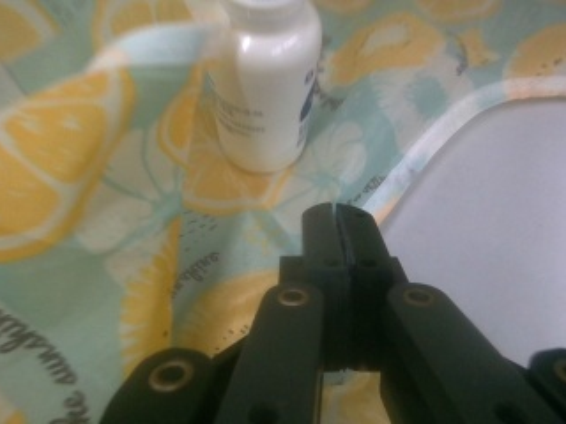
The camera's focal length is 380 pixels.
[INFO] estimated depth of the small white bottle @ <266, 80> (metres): 0.097
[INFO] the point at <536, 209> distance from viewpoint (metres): 0.130
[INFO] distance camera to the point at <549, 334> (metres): 0.112
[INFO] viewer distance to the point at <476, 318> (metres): 0.112
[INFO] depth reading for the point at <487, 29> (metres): 0.158
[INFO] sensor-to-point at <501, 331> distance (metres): 0.111
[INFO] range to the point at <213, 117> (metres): 0.131
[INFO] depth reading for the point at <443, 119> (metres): 0.141
